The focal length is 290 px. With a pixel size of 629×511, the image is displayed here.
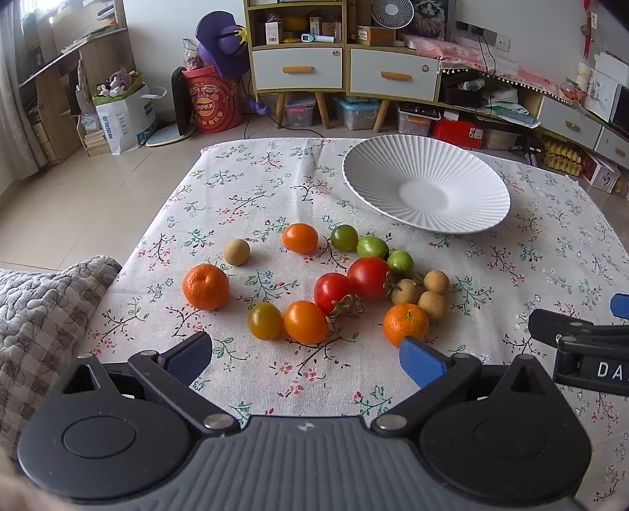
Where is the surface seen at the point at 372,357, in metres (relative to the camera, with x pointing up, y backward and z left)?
(-0.071, -0.224, -0.054)

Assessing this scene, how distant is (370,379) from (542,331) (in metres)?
0.132

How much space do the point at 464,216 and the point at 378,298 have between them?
0.153 metres

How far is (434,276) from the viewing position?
24.6 centimetres

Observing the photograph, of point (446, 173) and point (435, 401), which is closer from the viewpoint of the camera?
point (435, 401)

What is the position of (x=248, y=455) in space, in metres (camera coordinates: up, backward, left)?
(-0.037, -0.049, 0.011)

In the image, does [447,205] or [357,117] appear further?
[357,117]

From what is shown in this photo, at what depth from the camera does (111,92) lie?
3.234 feet

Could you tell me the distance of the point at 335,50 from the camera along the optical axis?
2.949 ft

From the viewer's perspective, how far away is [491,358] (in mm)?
208

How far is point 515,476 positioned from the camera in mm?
34

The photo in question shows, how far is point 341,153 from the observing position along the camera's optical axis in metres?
0.430

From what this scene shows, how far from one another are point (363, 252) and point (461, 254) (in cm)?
11.3

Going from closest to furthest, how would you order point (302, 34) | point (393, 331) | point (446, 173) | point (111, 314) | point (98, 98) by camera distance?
point (393, 331) < point (111, 314) < point (446, 173) < point (302, 34) < point (98, 98)

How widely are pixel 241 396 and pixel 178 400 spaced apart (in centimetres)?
15.4

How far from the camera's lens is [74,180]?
118.8 cm

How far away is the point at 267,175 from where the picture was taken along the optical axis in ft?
1.301

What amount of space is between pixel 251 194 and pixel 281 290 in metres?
0.160

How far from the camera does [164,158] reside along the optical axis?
1.160 m

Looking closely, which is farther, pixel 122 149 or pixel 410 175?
pixel 122 149

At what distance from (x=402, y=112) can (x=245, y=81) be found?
77.2 centimetres

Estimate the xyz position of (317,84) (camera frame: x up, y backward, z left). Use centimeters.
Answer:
(75.4, -102.9, -4.6)

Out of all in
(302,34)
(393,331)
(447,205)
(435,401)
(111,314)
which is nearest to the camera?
(435,401)
